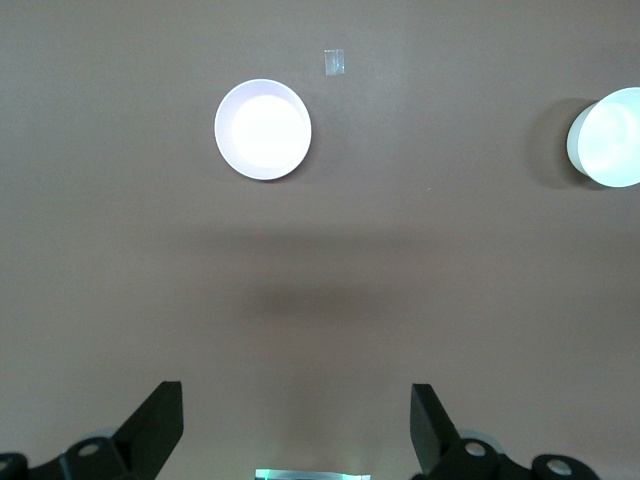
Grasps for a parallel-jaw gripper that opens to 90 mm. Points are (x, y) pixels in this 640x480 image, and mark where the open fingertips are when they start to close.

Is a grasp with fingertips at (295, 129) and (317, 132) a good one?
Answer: Yes

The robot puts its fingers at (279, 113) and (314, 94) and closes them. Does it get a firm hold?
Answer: Yes

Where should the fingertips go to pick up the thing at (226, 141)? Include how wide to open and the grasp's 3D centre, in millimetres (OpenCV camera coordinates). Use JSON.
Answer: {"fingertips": [[208, 149], [248, 147]], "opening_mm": 55, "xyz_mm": [-126, -127, 513]}

